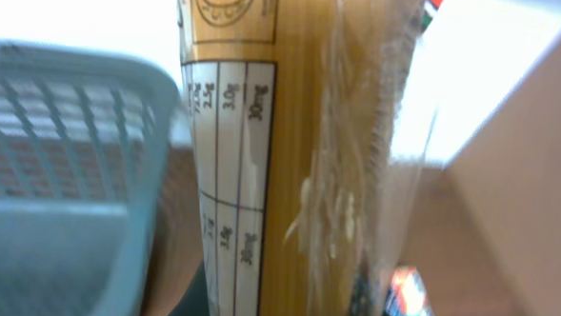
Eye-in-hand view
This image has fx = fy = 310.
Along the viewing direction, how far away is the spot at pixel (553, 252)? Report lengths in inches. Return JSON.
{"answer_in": 19.8}
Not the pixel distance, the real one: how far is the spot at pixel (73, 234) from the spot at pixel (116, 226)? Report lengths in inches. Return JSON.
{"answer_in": 2.2}
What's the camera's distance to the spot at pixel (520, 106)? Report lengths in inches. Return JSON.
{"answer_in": 21.8}
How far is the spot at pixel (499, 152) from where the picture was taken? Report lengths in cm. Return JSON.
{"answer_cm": 59.3}
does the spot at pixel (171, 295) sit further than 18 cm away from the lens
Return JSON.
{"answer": true}
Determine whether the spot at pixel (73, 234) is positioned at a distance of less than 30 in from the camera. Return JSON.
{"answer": true}
